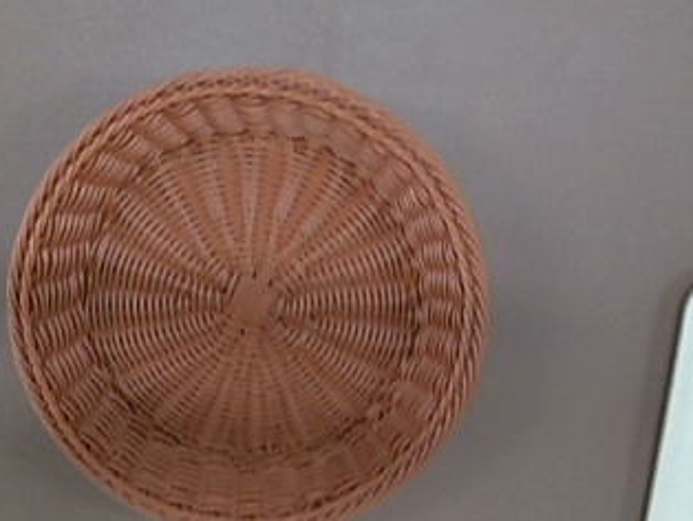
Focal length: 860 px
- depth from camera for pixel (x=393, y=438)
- 55.5 centimeters, roughly.
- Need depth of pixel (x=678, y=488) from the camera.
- About 61.6 centimeters from the camera.
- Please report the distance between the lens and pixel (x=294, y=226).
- I'd say 55.9 centimeters.
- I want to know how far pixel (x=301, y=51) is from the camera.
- Around 55.6 centimeters.
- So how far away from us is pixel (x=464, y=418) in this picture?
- About 59.9 centimeters.
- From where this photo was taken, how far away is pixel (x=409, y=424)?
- Approximately 55.3 centimeters.
